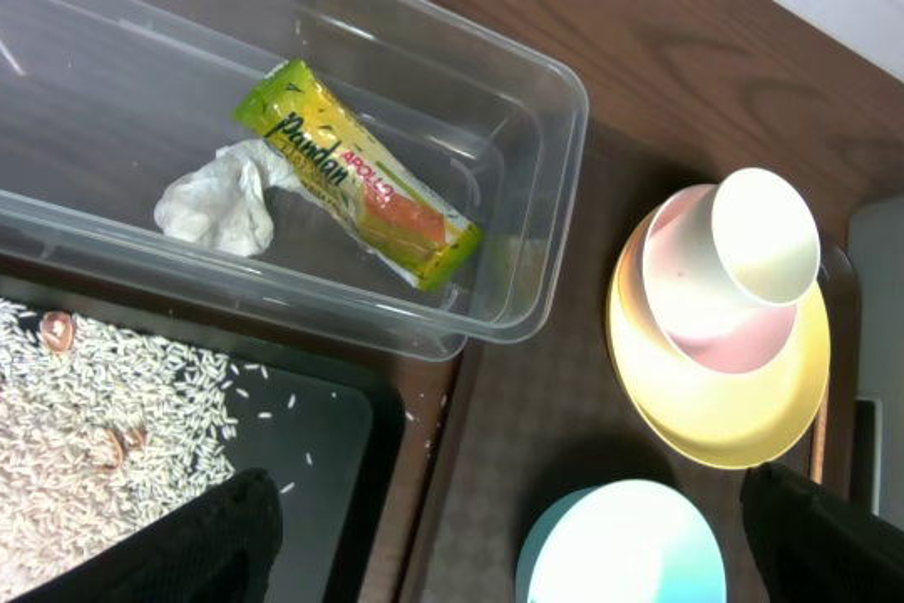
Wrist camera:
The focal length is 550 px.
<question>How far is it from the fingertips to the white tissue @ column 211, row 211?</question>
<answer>21.6 cm.</answer>
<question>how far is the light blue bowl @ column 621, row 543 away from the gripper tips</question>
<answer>25.9 cm.</answer>
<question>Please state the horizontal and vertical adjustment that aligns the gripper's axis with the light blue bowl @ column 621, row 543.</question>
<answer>Right: 6.7 cm; down: 19.7 cm.</answer>
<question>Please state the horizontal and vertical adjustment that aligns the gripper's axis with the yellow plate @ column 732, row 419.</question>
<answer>Right: 15.2 cm; down: 16.2 cm.</answer>
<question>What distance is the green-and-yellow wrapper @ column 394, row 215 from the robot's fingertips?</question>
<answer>22.3 cm.</answer>
